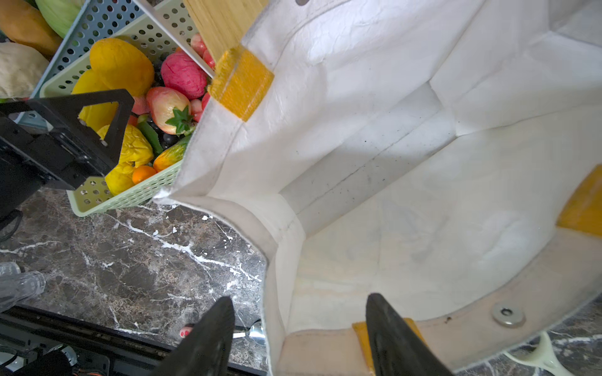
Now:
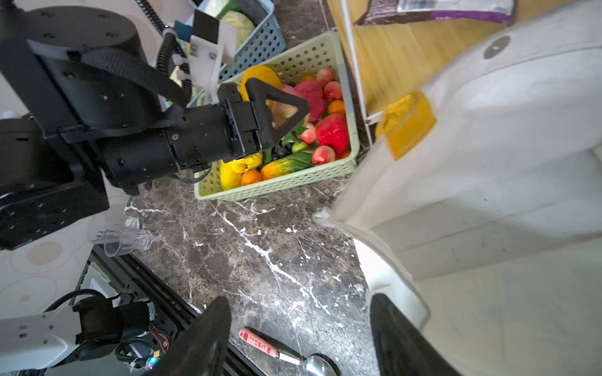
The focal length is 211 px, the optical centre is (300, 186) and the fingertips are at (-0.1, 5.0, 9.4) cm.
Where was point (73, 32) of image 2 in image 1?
out of view
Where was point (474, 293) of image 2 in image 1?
[364, 223]
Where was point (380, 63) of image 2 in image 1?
[225, 22]
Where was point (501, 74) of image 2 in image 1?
[323, 20]
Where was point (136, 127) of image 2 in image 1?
out of view
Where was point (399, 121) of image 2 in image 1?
[223, 79]
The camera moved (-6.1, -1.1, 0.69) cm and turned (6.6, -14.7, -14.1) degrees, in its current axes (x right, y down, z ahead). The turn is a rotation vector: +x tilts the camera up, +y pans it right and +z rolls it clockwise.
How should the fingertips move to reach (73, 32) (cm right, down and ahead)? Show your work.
In image 1: out of view, so can't triangulate
Estimated depth: about 12.3 cm
Right of the camera: about -13.3 cm
Down from the camera: about -8.4 cm
Offset = (right, down, depth) - fingertips = (-13.3, -8.4, 12.3) - (-0.1, 5.0, 9.4) = (-13.2, -13.4, 2.9) cm
Is that point where the fingertips would close? no
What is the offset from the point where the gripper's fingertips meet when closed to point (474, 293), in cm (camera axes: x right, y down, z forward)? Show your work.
In image 1: (364, 223)
Lens distortion: small
With the camera's turn undone = (364, 223) rotated by (-6.6, 14.7, 14.1) degrees = (416, 279)
Shift in x = 416 - 474 = -58 px
Pixels from centre = 416 - 300 = 116 px
Depth = (focal length * move right - pixels from centre * move ahead) / shift = (211 * (-6.1) - 116 * 0.69) / (-58) = (-1287.1 - 80.04) / (-58) = -1367.14 / (-58) = 23.6 cm
Right of the camera: about 19.6 cm
Down from the camera: about 11.4 cm
Offset = (right, down, depth) - fingertips = (19.6, 11.4, 23.6) - (-0.1, 5.0, 9.4) = (19.7, 6.4, 14.2) cm
Is that point where the fingertips would close? no
